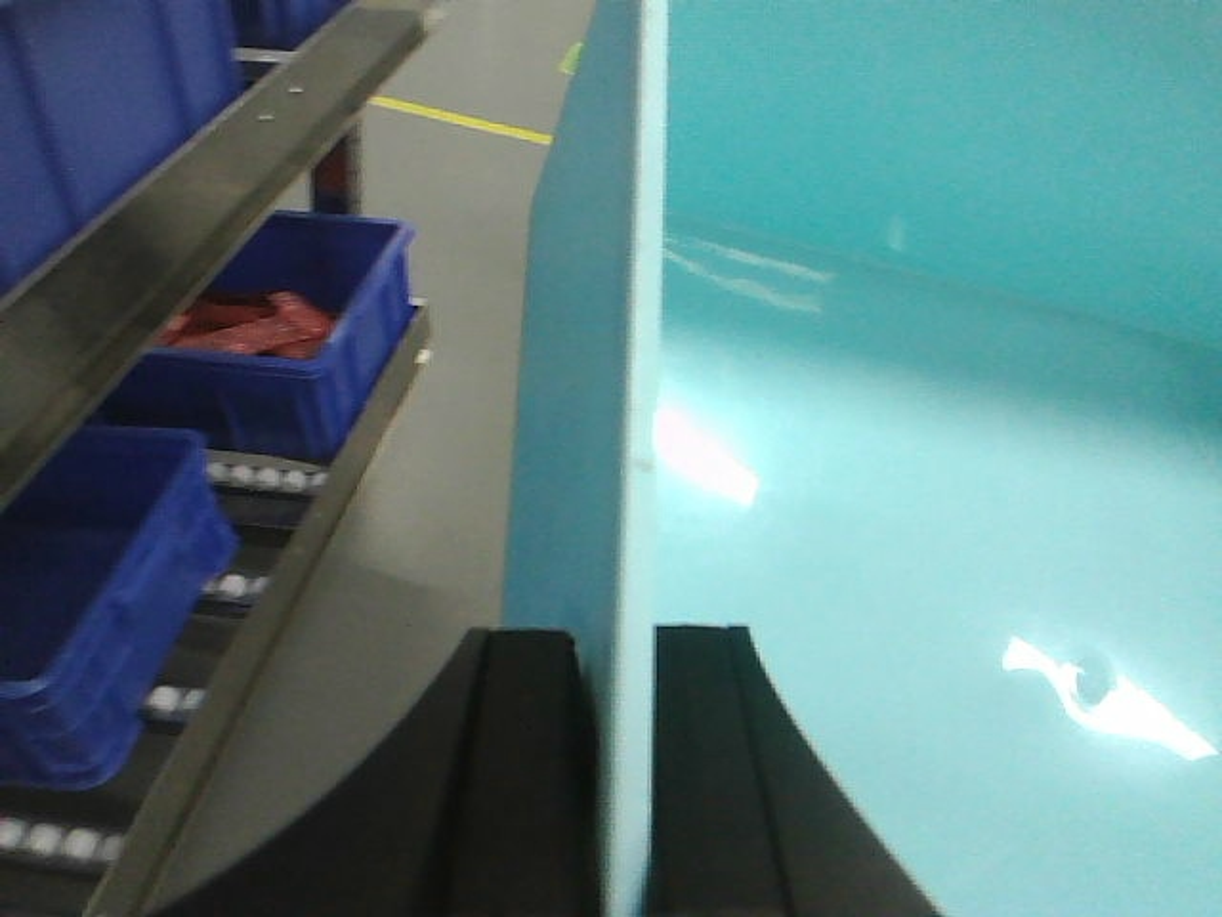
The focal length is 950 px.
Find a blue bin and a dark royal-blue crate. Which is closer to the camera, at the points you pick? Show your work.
Blue bin: at (86, 533), depth ≈ 110.6 cm
Dark royal-blue crate: at (107, 81), depth ≈ 59.0 cm
Comparison: 59.0 < 110.6
Closer: dark royal-blue crate
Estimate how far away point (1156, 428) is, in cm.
26.6
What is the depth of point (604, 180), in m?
0.164
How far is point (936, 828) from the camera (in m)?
0.221
